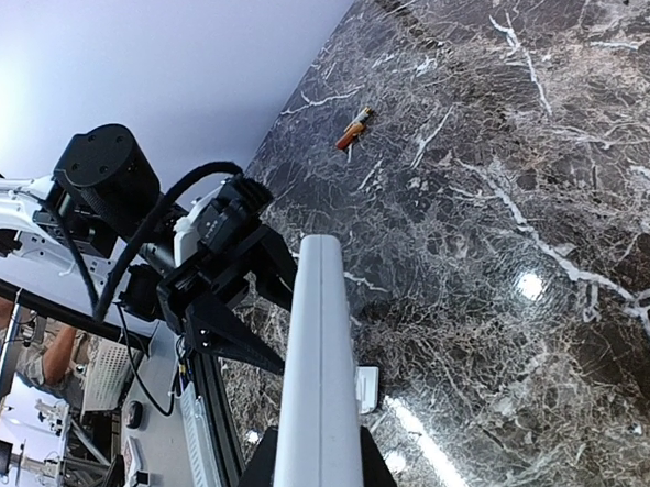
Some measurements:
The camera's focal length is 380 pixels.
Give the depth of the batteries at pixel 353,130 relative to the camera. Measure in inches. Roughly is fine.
17 inches
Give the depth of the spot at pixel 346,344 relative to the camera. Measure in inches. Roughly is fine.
4 inches
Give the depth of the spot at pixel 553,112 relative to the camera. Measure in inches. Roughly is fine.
9 inches
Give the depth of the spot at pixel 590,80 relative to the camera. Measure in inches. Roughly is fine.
8 inches
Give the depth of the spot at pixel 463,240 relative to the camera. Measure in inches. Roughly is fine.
10 inches
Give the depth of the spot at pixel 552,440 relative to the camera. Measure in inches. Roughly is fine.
6 inches
